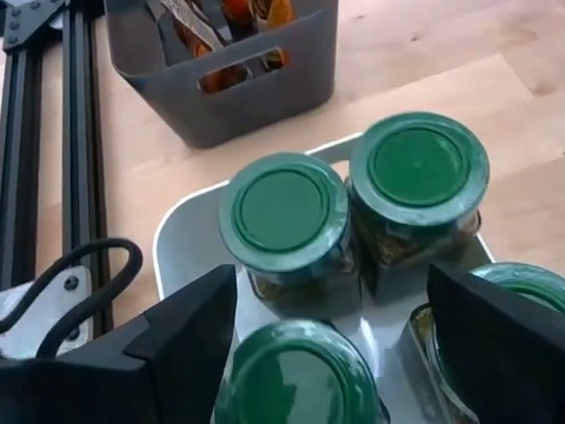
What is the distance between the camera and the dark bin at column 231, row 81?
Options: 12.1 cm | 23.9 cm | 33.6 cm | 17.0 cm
23.9 cm
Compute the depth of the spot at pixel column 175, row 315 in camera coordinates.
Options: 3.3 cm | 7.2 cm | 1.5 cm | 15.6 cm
7.2 cm
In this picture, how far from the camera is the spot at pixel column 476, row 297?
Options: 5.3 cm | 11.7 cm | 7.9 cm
7.9 cm
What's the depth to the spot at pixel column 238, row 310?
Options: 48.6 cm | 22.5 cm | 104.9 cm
22.5 cm
